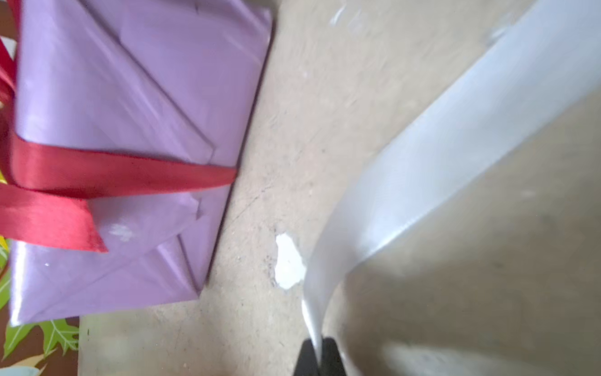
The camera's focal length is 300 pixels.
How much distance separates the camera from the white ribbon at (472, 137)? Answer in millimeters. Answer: Approximately 72 mm.
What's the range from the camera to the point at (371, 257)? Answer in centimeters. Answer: It's roughly 9.5 cm from the lens.
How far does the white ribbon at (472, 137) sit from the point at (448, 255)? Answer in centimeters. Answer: That's roughly 2.8 cm.
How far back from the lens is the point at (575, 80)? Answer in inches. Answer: Looks like 2.3 in.
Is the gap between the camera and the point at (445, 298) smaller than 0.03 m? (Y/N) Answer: N
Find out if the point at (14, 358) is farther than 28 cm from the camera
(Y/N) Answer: Y
